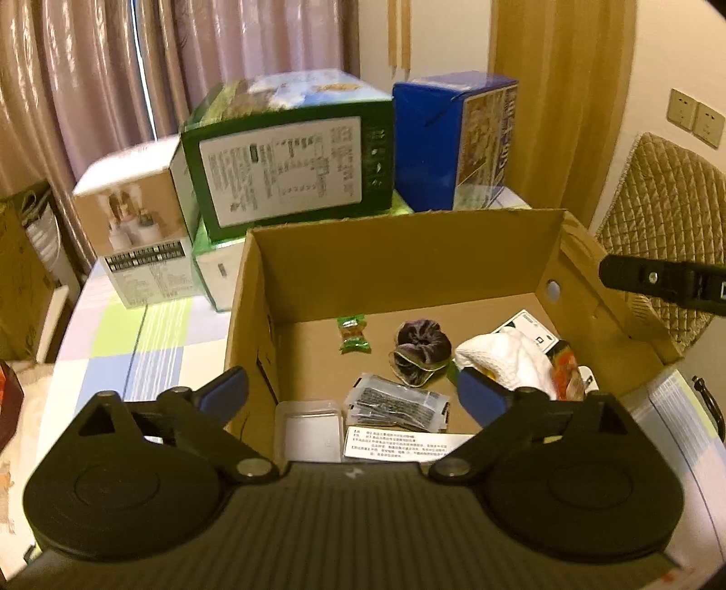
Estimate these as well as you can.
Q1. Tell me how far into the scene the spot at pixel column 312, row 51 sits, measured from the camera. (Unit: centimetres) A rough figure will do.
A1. 107 cm

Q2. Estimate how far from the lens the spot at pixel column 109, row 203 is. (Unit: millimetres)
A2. 294 mm

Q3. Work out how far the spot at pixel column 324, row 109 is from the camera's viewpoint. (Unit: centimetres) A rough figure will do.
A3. 28 cm

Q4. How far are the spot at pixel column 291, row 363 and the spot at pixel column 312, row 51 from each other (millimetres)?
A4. 1233 mm

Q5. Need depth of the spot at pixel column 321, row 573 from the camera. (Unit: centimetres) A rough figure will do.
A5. 4 cm

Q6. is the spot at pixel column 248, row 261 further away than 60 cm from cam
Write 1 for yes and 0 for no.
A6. 0

